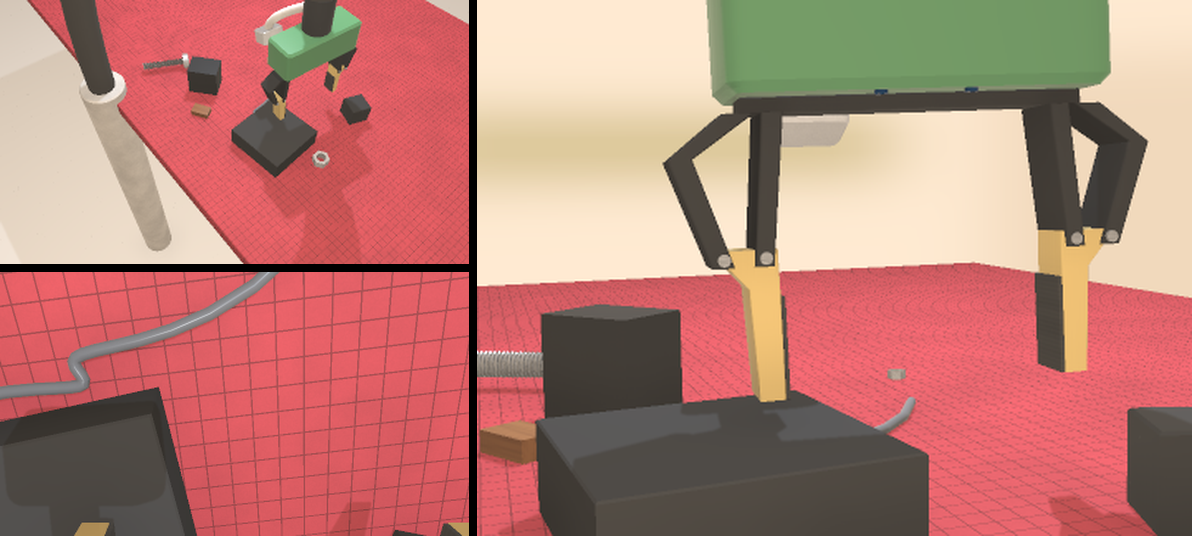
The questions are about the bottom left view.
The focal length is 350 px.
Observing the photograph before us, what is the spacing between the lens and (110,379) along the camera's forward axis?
0.458 ft

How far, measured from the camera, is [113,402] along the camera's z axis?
5.17 inches

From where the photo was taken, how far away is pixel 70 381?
0.135 metres

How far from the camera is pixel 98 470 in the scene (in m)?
0.111

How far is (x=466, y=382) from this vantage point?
0.161 metres

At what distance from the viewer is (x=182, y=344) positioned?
0.458ft

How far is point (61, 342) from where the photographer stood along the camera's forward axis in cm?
13.3

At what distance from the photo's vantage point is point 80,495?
0.113 meters

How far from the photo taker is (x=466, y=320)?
0.153 meters
